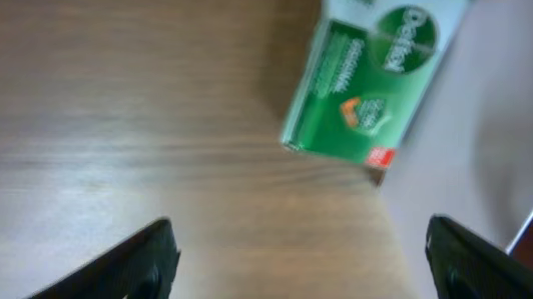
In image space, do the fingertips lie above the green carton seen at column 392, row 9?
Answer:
No.
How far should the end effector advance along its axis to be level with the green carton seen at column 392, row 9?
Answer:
61 millimetres along the approach axis.
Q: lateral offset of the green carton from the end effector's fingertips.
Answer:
It's 34 millimetres right.
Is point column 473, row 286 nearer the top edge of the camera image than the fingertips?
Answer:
No.
